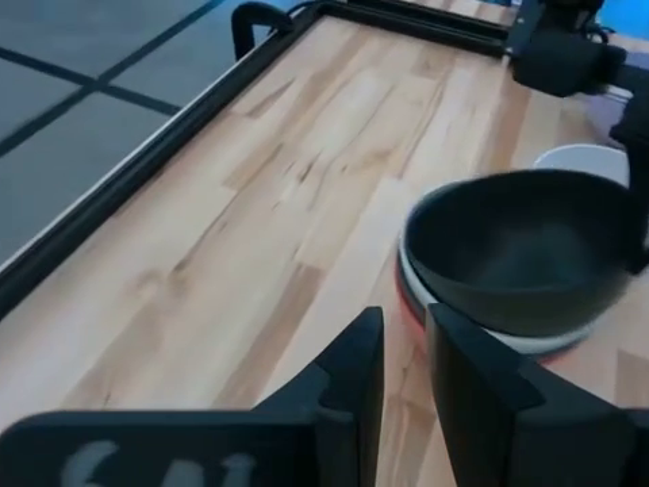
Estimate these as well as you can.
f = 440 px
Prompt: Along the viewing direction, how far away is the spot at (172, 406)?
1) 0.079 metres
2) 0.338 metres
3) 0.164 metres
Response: 2) 0.338 metres

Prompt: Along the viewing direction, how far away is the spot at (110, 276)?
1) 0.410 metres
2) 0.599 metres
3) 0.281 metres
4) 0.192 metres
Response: 1) 0.410 metres

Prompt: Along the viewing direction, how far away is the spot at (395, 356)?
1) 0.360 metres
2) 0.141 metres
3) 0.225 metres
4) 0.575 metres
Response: 1) 0.360 metres

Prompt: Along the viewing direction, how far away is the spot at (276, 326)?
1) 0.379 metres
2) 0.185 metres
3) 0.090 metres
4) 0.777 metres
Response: 1) 0.379 metres

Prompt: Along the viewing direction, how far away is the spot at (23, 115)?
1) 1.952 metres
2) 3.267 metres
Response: 1) 1.952 metres

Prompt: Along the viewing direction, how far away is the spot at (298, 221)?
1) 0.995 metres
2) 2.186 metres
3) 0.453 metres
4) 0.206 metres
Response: 3) 0.453 metres

